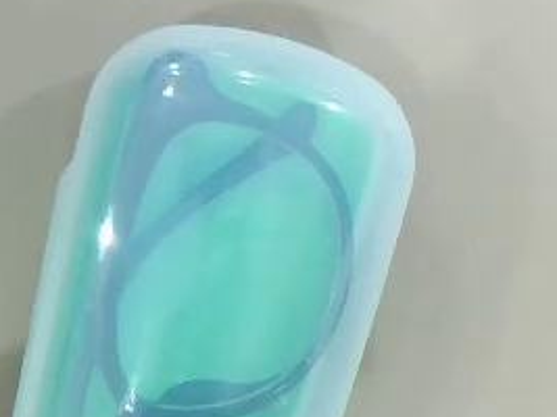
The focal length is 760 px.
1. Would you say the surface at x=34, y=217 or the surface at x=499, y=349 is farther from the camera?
The surface at x=499, y=349, it's more distant.
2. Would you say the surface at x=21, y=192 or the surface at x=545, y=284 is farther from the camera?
The surface at x=545, y=284, it's more distant.
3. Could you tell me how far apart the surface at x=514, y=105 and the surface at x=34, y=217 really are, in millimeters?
It's about 110 mm.
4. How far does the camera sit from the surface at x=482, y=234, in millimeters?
It's about 172 mm away.
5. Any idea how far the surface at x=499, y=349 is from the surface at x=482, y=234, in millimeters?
Looks like 29 mm.
